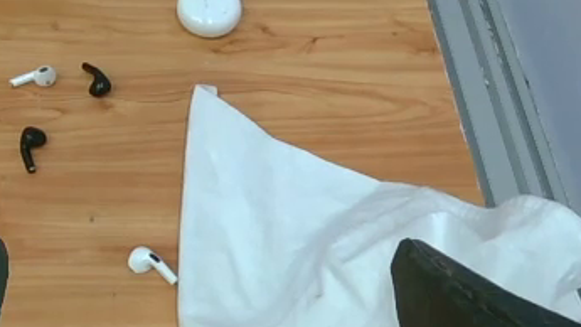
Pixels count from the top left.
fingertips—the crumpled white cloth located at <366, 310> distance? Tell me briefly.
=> Looks like 22.9 centimeters.
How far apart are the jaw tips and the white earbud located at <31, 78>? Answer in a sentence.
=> It's 35.7 centimeters.
